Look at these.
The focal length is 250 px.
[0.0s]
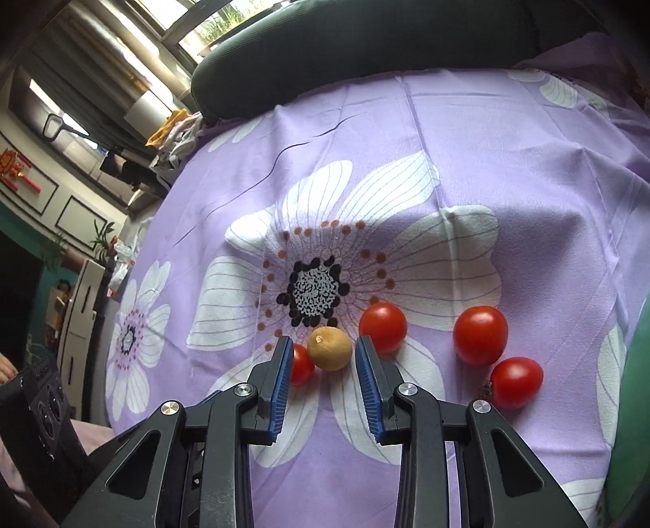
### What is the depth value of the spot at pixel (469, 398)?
The camera is 4.3 inches from the spot at pixel (469, 398).

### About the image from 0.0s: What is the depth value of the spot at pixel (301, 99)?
Close to 14.3 inches.

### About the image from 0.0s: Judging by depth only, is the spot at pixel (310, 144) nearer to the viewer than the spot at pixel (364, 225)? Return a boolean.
false

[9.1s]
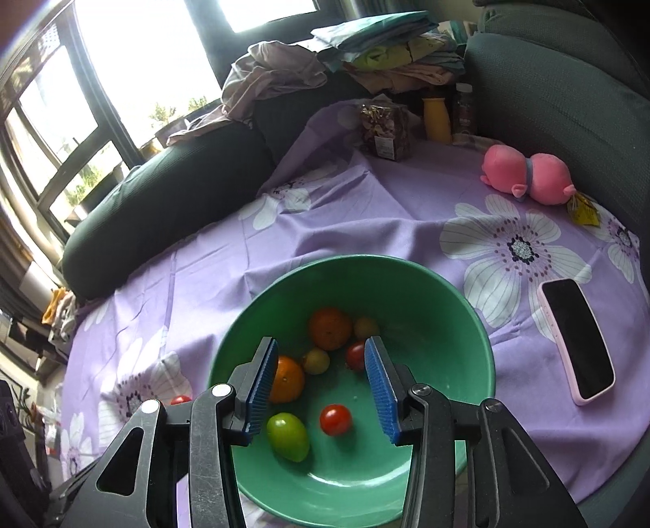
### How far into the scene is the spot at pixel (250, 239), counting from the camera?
Looks like 16.2 inches.

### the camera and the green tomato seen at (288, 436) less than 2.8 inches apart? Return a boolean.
false

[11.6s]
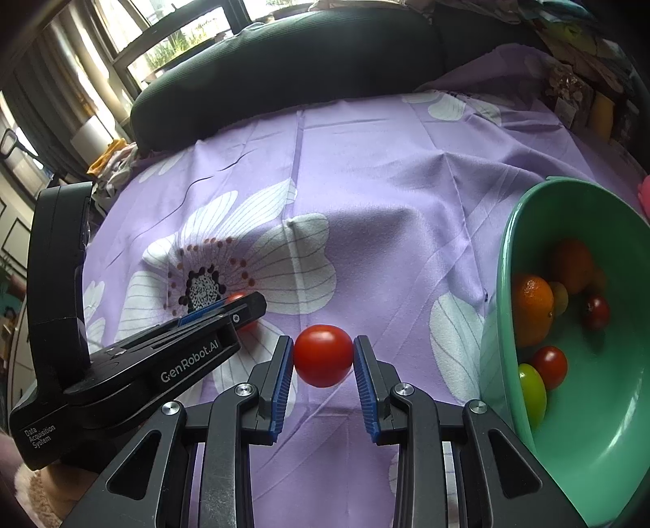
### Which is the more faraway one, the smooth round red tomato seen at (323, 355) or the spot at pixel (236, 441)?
Farther: the smooth round red tomato seen at (323, 355)

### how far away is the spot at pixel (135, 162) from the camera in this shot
Estimated at 18.1 inches.

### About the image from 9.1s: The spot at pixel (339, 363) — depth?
8.9 inches, roughly.

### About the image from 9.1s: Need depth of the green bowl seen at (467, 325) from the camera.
The camera is 5.6 inches from the green bowl seen at (467, 325).

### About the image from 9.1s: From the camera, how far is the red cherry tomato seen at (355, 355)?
Approximately 8.2 inches.

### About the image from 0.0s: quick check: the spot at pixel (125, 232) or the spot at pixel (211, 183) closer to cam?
The spot at pixel (211, 183).

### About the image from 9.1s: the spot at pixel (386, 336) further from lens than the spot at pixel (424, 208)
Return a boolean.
false

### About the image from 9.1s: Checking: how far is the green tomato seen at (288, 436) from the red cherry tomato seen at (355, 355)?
Roughly 3.5 inches.

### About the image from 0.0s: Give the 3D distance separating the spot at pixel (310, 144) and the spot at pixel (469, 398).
Roughly 10.9 inches in a straight line.

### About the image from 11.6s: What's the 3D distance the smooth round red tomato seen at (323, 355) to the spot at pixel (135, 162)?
Close to 27.1 inches.

